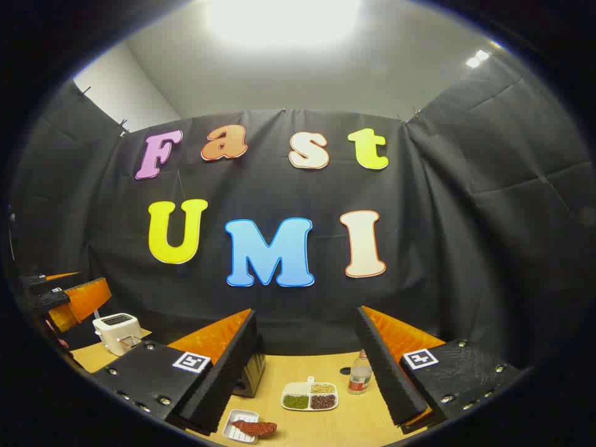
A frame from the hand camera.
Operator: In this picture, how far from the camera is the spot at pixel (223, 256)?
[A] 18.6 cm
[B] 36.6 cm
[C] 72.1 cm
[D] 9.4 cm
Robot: C
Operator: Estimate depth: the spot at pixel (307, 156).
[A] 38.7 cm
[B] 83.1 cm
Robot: B
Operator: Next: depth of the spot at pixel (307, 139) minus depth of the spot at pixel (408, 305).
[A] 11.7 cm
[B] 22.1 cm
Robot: B
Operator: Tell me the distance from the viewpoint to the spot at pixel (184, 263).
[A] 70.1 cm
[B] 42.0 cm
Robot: A
